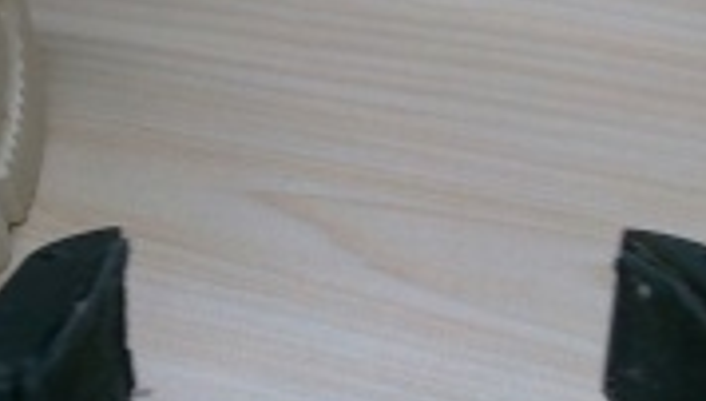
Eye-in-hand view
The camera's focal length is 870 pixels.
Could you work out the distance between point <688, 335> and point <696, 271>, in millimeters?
8 millimeters

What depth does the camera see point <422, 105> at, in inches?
10.1 inches

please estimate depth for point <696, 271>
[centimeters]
9.1 centimeters

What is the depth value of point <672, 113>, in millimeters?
266 millimeters

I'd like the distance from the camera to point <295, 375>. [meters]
0.189 meters

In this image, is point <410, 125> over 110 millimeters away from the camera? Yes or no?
yes

